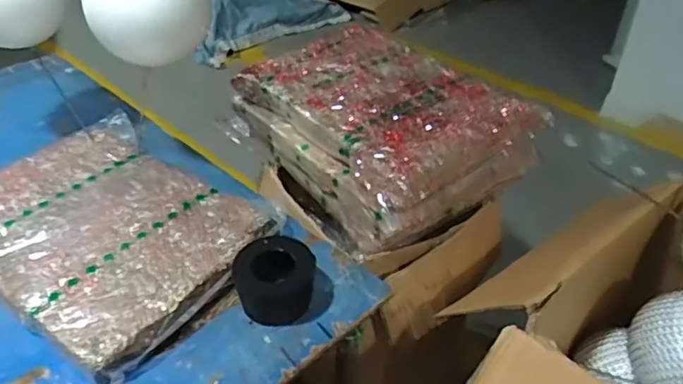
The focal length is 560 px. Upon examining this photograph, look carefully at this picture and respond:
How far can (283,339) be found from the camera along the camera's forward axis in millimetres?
803

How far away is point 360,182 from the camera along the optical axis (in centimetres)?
95.1

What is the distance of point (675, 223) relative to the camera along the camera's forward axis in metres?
1.179

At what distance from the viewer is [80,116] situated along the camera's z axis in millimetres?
1337

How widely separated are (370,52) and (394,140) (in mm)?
388

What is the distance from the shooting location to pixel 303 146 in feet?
3.590

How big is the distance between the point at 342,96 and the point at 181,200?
381mm

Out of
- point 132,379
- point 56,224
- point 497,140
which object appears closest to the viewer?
point 132,379

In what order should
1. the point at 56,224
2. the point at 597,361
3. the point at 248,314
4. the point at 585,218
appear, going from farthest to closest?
the point at 585,218 → the point at 597,361 → the point at 56,224 → the point at 248,314

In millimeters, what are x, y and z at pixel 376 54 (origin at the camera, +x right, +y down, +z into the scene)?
(81, -320, 1305)

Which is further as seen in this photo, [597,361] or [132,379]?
[597,361]

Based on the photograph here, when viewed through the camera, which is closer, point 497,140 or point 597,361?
point 497,140

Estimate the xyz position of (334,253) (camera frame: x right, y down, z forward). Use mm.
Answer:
(-13, 104, 954)

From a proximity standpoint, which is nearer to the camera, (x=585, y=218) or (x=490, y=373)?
(x=490, y=373)

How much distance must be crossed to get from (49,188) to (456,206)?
2.429ft

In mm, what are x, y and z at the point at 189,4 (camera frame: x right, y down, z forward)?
(-253, -312, 937)

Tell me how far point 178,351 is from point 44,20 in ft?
2.411

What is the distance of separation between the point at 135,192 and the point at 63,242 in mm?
151

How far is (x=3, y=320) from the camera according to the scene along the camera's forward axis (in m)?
0.822

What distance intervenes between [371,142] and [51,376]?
603mm

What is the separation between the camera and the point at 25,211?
37.44 inches

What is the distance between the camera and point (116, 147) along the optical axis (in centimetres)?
114.0

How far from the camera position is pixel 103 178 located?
1029mm
